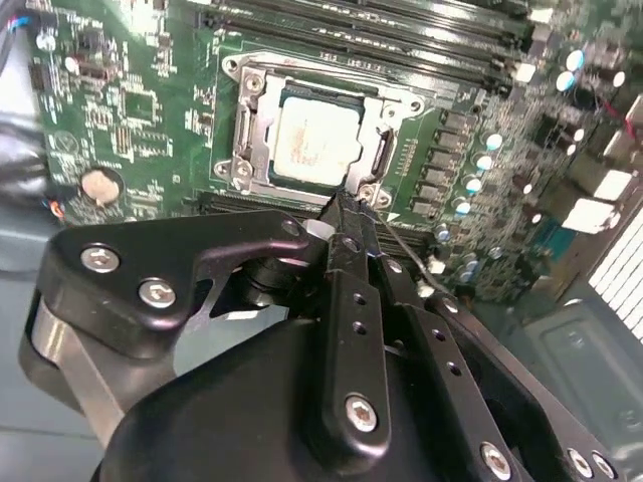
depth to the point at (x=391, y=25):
18.2 cm
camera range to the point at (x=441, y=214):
24.0 cm
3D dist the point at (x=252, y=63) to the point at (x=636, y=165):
19.9 cm
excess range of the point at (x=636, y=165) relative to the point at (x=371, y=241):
6.4 cm
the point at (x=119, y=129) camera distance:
21.1 cm
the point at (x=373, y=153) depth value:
21.1 cm
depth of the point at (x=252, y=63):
19.0 cm
